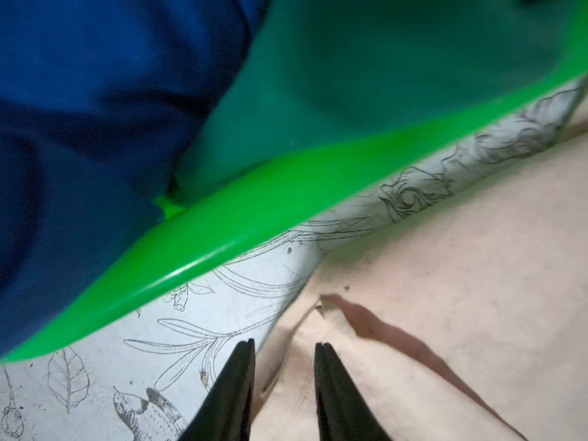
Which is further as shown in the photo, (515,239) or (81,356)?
(81,356)

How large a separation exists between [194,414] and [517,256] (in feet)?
0.74

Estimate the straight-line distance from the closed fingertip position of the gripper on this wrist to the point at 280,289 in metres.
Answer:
0.07

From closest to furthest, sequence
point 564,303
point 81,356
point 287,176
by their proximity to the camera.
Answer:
point 287,176, point 564,303, point 81,356

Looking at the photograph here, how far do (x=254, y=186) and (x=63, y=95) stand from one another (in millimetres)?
59

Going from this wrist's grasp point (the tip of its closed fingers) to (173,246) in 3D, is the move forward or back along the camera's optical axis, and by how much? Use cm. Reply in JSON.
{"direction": "back", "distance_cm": 3.1}

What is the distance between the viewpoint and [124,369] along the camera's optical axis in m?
0.17

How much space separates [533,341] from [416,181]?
108mm

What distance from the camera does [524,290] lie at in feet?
0.48

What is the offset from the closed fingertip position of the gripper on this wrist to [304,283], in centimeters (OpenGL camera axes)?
(1.0, 1.1, -6.7)

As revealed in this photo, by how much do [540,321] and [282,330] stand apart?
0.15m

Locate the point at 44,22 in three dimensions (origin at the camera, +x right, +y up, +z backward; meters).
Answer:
(-0.064, 0.047, -0.060)

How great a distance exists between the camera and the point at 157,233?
67 millimetres

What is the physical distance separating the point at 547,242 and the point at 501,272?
2.9 cm

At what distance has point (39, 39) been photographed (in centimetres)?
6.0

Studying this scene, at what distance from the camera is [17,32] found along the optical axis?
5.7cm

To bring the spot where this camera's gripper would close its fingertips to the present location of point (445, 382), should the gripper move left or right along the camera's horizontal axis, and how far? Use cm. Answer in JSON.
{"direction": "right", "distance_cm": 9.4}

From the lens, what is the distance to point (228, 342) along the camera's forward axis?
16.9 cm

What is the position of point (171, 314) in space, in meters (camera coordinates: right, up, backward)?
(-0.086, -0.061, -0.170)

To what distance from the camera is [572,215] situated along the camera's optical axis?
0.473 feet

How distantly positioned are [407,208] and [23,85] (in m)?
0.17

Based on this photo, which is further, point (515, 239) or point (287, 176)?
point (515, 239)

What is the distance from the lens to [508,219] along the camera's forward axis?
0.479ft

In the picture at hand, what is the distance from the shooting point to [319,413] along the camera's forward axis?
89 millimetres

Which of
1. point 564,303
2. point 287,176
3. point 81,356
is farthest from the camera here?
point 81,356

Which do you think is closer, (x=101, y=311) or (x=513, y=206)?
(x=101, y=311)

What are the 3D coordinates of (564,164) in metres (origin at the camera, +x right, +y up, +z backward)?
(0.152, 0.030, -0.144)
